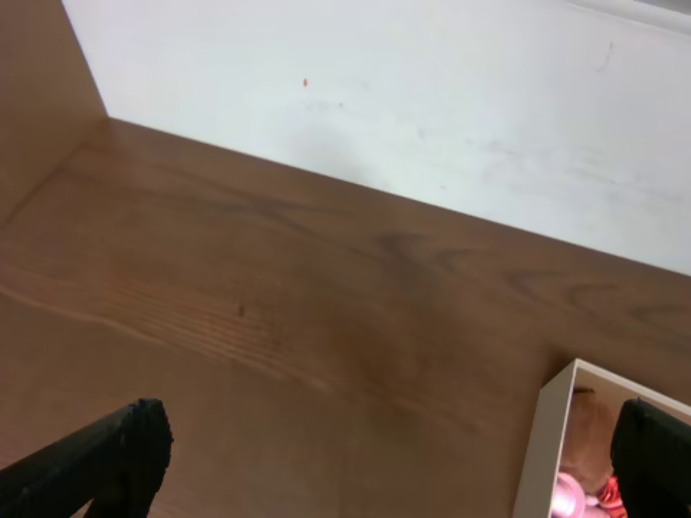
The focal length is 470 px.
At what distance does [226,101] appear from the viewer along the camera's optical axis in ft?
2.413

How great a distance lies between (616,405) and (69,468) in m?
0.609

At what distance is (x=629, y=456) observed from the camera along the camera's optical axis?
0.266ft

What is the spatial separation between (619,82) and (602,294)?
12.83 inches

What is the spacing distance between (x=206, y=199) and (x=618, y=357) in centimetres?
66.0

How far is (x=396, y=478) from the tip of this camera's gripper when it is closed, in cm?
48.9

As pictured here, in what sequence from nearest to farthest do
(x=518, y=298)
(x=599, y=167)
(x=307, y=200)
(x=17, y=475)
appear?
(x=17, y=475), (x=599, y=167), (x=518, y=298), (x=307, y=200)

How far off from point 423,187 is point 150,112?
0.475 metres

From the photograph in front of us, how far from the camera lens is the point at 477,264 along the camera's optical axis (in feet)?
2.347

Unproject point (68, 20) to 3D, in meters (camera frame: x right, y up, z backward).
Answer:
(-0.397, 0.343, -0.700)

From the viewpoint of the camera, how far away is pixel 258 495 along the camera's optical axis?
51.2cm

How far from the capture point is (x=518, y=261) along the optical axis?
72.3 cm

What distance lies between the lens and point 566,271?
71.8cm

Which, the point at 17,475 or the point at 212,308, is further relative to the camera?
the point at 212,308

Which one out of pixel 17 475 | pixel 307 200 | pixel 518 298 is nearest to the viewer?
pixel 17 475

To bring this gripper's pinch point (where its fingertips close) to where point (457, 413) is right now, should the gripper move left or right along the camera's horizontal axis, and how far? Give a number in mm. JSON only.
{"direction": "right", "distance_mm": 134}

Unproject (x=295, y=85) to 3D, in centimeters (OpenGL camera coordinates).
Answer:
(-6.9, 24.8, -67.4)

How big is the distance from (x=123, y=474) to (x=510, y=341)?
621 mm

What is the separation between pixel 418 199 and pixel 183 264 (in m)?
0.381

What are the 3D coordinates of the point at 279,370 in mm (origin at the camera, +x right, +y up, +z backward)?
(-81, -140, -596)

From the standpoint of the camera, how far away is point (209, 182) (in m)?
0.773

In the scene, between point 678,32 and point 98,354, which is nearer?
point 678,32

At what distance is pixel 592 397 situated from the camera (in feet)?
1.682

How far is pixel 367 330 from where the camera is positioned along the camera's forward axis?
2.088 feet

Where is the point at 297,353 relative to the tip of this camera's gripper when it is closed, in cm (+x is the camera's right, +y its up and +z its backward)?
(-6.8, -8.8, -51.6)

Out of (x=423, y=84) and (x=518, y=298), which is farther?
(x=518, y=298)

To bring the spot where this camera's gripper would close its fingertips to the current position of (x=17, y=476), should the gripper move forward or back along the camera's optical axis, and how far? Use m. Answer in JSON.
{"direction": "back", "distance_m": 0.026}
